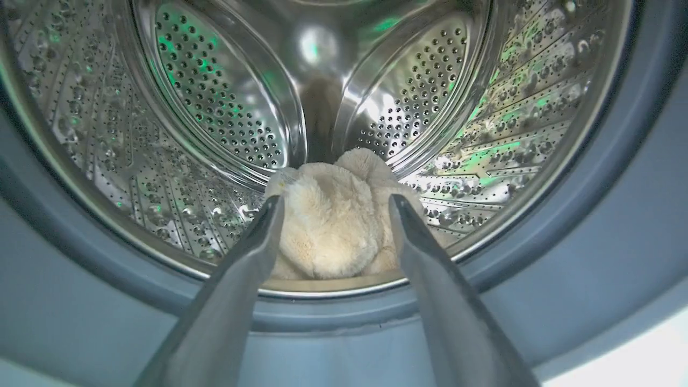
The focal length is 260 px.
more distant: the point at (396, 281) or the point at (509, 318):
The point at (396, 281)
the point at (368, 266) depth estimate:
26.4 cm
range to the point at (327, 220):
25.6 cm
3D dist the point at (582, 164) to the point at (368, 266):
18.7 cm
